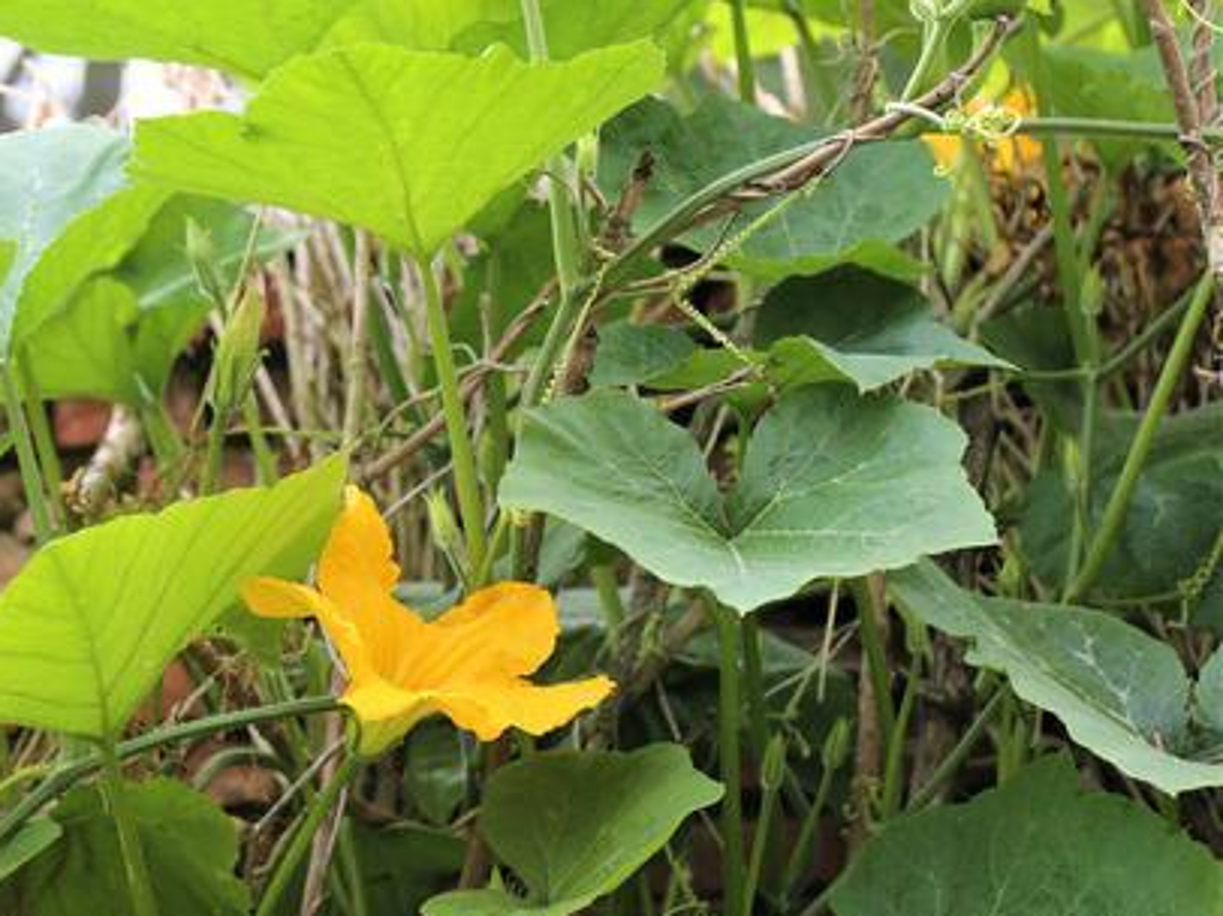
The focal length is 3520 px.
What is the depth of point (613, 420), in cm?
132.5
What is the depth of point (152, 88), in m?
2.22
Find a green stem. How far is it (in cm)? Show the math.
Pixel: (1143, 438)
Endpoints: (1073, 601), (1212, 272)
Span in pixels = sqrt((1212 - 1073)^2 + (601 - 272)^2) = 357 px
True span: about 15.1 cm
Depth = focal length * true span / span in pixels = 3520 * 15.1 / 357 = 148.9 cm
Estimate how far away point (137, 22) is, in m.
1.44
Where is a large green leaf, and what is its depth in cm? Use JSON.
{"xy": [103, 616], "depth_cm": 123.4}
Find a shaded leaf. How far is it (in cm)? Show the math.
Pixel: (778, 495)
Endpoints: (501, 483), (983, 507)
Span in pixels = sqrt((983 - 501)^2 + (507 - 483)^2) = 483 px
True span: about 17.7 cm
Depth = focal length * true span / span in pixels = 3520 * 17.7 / 483 = 129.0 cm
